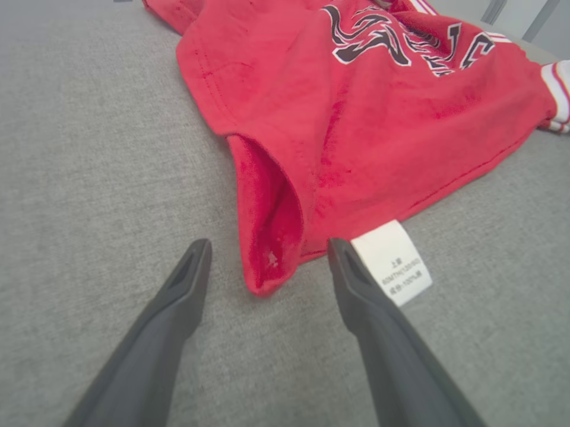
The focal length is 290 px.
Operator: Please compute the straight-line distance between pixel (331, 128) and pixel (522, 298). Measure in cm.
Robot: About 11.9 cm
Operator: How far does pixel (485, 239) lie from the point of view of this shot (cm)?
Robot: About 14.5 cm
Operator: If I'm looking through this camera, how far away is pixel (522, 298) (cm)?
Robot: About 13.1 cm
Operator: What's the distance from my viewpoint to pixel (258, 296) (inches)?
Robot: About 4.1 in
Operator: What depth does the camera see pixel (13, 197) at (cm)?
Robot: About 10.4 cm
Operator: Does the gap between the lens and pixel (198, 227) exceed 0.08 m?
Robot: Yes
